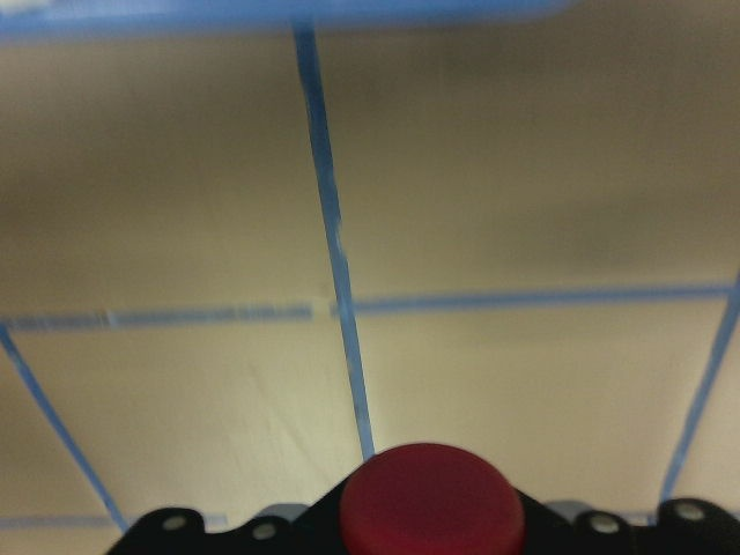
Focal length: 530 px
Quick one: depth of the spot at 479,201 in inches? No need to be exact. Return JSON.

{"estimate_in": 12}

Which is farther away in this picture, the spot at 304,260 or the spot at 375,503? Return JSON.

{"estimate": "spot at 304,260"}

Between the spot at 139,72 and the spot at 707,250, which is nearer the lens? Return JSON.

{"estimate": "spot at 139,72"}

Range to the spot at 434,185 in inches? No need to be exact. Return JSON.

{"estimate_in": 12}

